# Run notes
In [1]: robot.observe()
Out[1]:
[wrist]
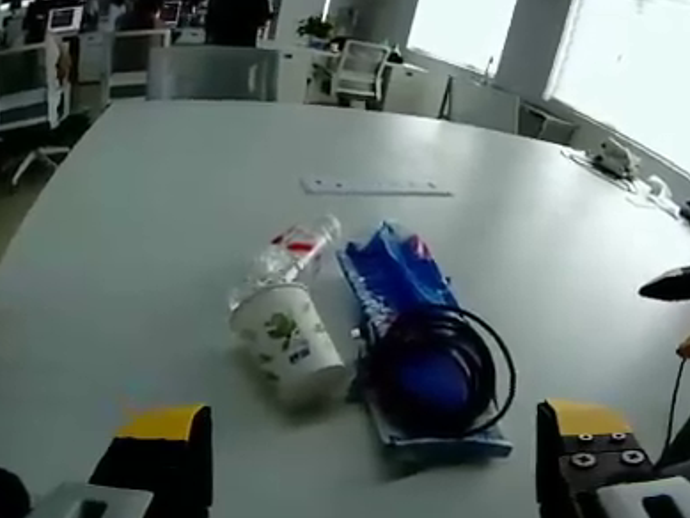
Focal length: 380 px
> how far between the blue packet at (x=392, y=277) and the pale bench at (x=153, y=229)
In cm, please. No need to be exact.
30 cm
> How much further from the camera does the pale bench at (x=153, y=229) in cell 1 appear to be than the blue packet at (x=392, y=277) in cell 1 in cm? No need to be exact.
6 cm
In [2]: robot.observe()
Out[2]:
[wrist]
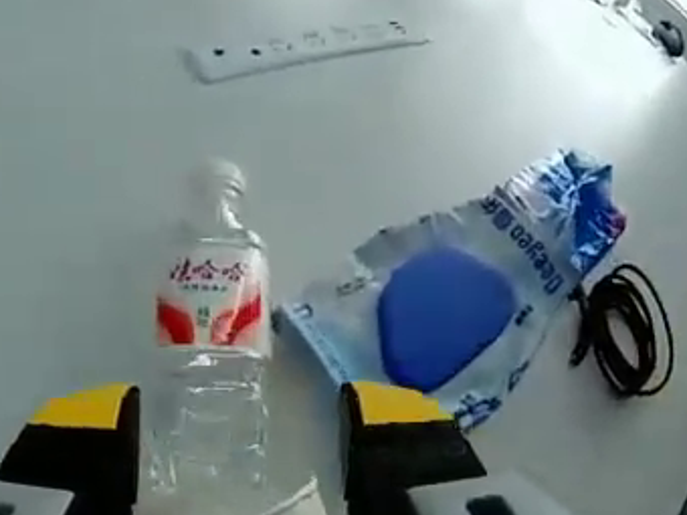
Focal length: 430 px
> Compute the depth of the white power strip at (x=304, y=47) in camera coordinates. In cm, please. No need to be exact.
38 cm
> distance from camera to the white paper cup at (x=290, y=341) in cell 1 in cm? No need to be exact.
26 cm
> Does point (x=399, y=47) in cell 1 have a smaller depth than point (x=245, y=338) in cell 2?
nope
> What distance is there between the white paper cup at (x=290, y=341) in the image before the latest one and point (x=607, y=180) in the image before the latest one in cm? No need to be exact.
149 cm
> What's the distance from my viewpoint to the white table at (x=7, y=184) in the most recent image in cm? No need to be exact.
22 cm
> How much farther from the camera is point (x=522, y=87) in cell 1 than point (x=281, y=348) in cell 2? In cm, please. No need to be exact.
248 cm
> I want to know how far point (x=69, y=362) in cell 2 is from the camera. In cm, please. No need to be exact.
18 cm
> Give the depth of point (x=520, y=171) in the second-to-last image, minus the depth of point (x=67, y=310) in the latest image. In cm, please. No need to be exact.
76 cm
